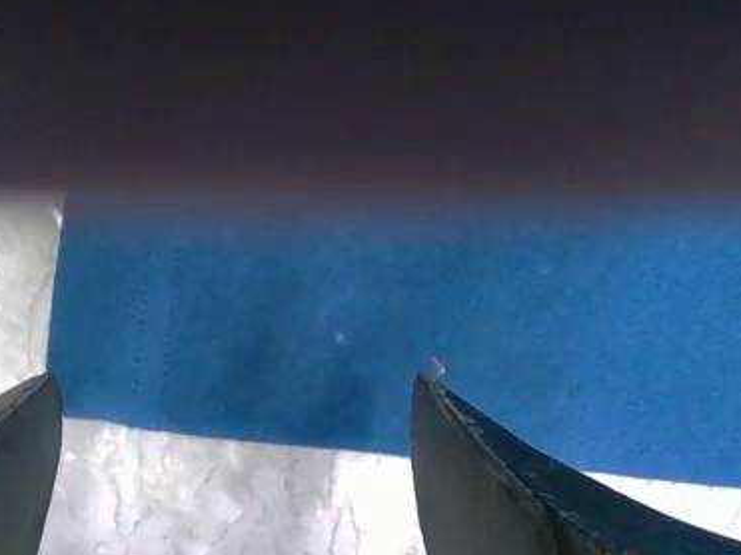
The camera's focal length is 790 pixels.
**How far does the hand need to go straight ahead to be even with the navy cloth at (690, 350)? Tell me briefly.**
The approach depth from the fingertips to the navy cloth at (690, 350) is about 1.1 inches.

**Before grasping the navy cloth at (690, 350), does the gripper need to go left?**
No

